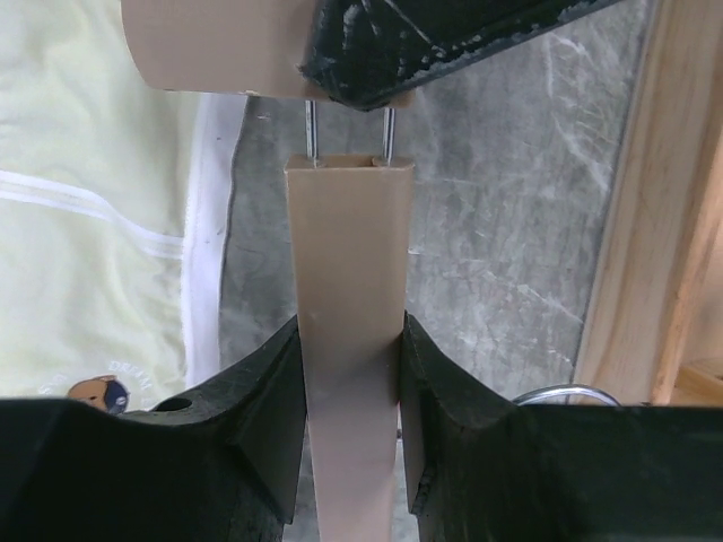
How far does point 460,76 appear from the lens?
198mm

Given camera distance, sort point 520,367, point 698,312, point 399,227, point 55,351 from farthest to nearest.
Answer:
point 698,312
point 520,367
point 55,351
point 399,227

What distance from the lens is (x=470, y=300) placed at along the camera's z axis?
23.7 centimetres

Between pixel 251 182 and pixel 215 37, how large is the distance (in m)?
0.101

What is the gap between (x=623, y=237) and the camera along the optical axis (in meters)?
0.246

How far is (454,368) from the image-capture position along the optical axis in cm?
9.6

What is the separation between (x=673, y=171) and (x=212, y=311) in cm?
22.9

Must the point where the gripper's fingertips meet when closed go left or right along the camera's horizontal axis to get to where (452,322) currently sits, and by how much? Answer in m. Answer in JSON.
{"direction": "right", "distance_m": 0.049}

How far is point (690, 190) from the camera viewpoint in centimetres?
21.1

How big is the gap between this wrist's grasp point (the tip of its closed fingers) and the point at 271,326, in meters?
0.063

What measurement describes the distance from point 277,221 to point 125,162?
0.060m

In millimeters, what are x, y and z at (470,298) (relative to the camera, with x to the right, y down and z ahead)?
(53, 16, 236)

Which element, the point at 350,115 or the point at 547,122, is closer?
the point at 350,115

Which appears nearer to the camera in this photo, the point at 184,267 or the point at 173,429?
the point at 173,429

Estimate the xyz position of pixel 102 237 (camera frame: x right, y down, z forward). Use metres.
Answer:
(-0.095, -0.011, 0.156)

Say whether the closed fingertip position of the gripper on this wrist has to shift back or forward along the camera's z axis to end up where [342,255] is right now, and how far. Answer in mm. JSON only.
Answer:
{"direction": "back", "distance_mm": 45}

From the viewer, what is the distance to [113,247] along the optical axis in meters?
0.158

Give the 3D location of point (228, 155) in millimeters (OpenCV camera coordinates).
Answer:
(-52, -42, 164)

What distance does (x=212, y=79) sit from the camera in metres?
0.084

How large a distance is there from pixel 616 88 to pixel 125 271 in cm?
25.0

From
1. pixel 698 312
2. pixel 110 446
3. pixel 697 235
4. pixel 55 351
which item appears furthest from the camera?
pixel 698 312

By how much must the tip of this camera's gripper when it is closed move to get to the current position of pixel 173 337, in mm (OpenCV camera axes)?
(-73, 9, 26)

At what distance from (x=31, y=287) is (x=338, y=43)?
0.149 metres

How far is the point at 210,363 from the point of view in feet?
0.624

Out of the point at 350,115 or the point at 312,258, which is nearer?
the point at 312,258

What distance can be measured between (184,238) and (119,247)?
0.023 meters

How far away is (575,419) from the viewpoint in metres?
0.033
